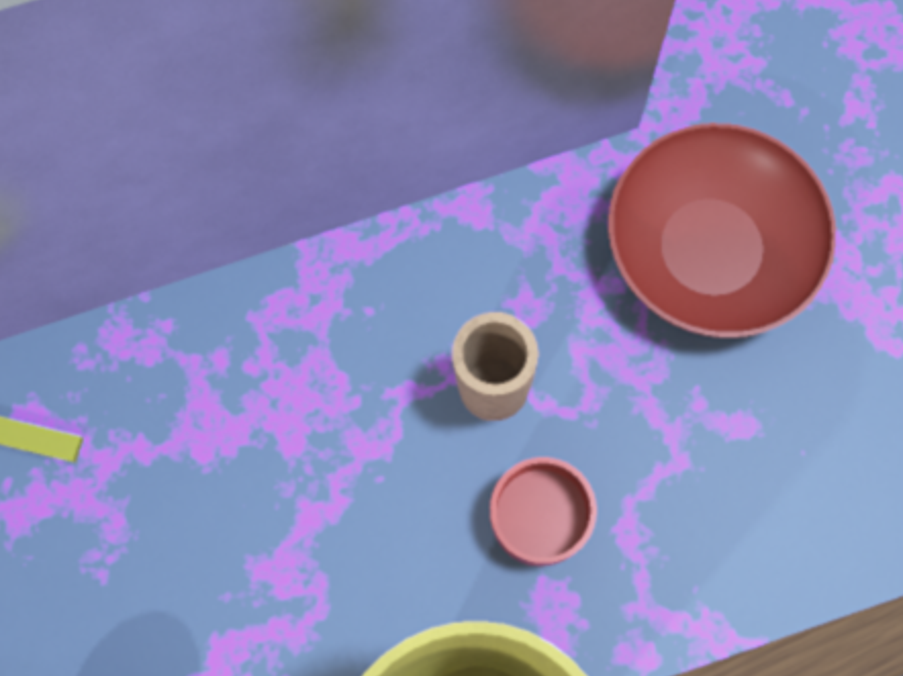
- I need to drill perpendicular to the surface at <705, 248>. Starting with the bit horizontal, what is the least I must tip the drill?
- ~90 deg
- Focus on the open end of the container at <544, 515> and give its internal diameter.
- ~3.5 centimetres
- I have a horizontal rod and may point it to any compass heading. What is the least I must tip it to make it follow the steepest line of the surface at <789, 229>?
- ~34 deg
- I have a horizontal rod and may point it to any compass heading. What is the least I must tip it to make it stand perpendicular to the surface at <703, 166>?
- ~55 deg
